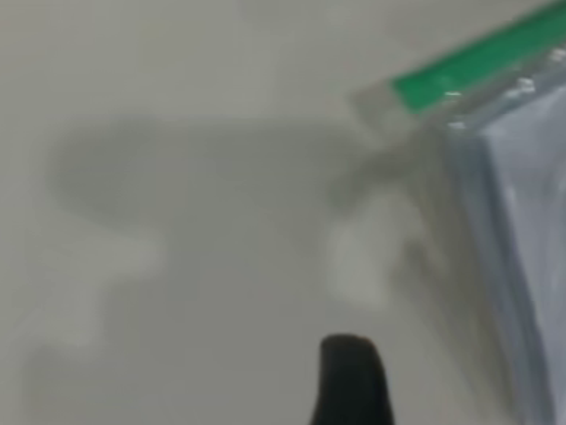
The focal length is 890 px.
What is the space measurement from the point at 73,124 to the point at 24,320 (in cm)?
6.5

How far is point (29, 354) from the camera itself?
0.944 ft

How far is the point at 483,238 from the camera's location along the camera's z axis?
0.285 metres

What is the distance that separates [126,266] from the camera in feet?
0.947

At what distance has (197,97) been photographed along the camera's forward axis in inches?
11.38

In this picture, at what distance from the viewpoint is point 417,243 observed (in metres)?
0.292

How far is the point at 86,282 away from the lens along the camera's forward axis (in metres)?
0.288

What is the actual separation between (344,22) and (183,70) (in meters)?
0.055

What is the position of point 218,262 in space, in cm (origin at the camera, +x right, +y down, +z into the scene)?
(-2.1, 1.6, 28.9)

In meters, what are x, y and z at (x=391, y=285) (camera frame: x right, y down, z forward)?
(0.035, 0.024, 0.293)

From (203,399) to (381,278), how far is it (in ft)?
0.230

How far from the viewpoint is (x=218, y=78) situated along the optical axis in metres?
0.289

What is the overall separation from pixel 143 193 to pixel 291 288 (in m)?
0.057

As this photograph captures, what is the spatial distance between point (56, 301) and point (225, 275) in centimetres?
5.6

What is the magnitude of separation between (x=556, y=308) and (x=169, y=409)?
127mm

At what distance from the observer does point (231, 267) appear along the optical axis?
0.950 ft

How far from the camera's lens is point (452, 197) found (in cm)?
29.3

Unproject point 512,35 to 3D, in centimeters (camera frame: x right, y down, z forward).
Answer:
(7.4, -5.7, 29.3)
